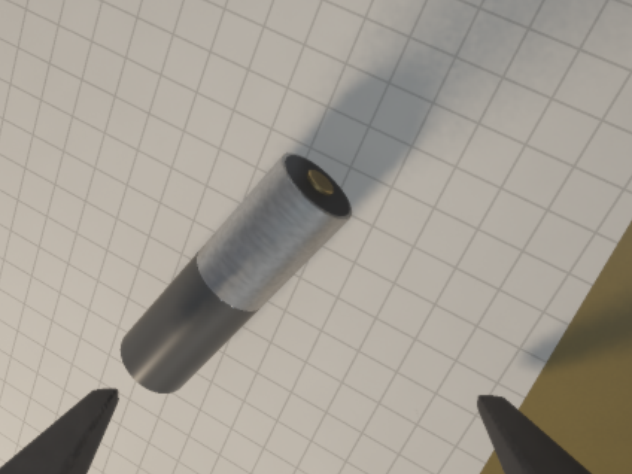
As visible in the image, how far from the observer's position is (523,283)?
14.3 centimetres

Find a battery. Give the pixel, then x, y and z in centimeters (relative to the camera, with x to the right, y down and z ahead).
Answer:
(236, 273), at (-1.8, 0.8, 13.9)

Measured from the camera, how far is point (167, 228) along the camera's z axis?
165 millimetres

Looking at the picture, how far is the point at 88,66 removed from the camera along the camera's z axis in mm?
156

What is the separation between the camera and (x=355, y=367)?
6.37 inches

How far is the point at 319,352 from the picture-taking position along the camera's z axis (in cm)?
16.3

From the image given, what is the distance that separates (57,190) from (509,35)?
0.126 meters

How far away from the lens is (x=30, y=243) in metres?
0.180

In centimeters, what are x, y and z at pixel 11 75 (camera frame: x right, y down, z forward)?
(-8.5, -4.5, 16.4)

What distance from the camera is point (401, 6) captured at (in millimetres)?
131

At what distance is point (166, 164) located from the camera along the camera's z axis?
15.9 cm

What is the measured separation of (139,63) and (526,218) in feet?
0.333

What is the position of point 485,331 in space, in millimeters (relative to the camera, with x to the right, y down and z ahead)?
(40, 22, 149)
